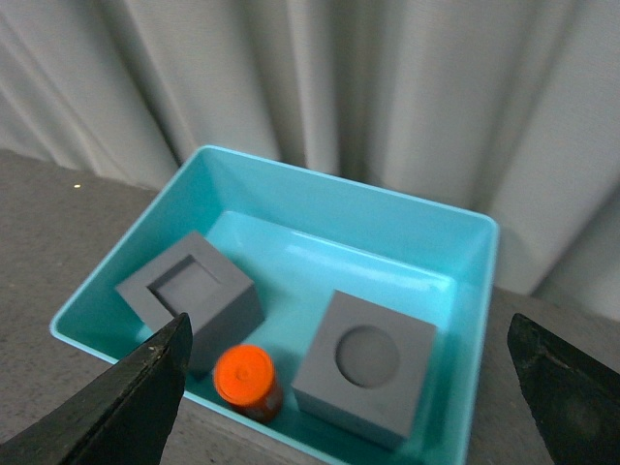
Determine the physical width of the orange cylinder. [centimeters]
Answer:
Approx. 4.3 centimeters.
depth from camera for the orange cylinder
[centimeters]
Answer:
Approx. 28.8 centimeters.
